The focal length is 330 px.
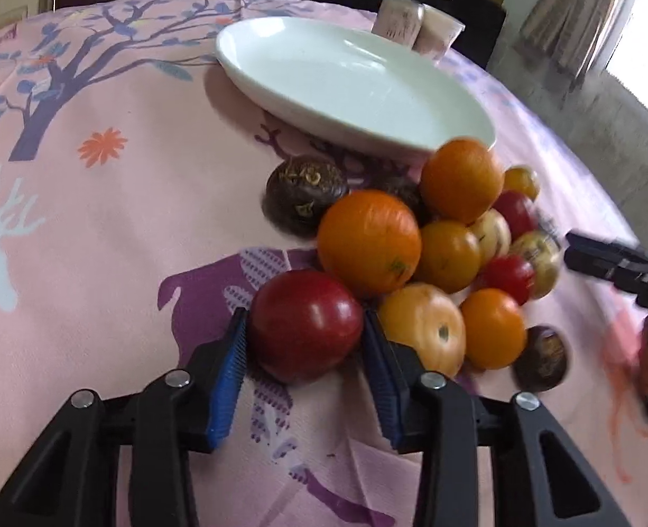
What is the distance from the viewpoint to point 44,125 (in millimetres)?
146

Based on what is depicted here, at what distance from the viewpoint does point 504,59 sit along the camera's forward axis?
4.046 ft

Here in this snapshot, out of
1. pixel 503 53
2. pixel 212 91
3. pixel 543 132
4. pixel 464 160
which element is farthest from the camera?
pixel 503 53

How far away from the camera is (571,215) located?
28.0 centimetres

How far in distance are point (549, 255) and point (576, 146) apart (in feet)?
4.812

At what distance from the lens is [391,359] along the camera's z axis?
9.0cm

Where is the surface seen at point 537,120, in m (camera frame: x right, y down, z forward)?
(0.350, -0.220, 0.404)

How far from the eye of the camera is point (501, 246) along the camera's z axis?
0.166 metres

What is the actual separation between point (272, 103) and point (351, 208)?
9.4cm

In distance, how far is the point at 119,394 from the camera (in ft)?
0.310

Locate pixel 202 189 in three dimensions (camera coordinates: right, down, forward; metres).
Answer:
(-0.063, -0.038, 0.157)

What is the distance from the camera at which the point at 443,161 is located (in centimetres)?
14.3

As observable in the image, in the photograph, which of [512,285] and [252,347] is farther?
[512,285]

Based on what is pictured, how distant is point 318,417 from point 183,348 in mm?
58

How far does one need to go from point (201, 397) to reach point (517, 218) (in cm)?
20.4

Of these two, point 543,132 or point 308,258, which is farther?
point 543,132

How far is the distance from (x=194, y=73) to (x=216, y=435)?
26.1 centimetres

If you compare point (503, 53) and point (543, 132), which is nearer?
point (543, 132)

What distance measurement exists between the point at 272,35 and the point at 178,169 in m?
0.210

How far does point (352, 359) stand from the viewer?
5.19 inches

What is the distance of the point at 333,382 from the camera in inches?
4.90

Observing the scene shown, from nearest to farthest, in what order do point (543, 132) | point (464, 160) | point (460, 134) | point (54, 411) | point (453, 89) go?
1. point (54, 411)
2. point (464, 160)
3. point (460, 134)
4. point (453, 89)
5. point (543, 132)

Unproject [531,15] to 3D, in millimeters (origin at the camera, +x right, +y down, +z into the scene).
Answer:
(1013, -1123, 949)
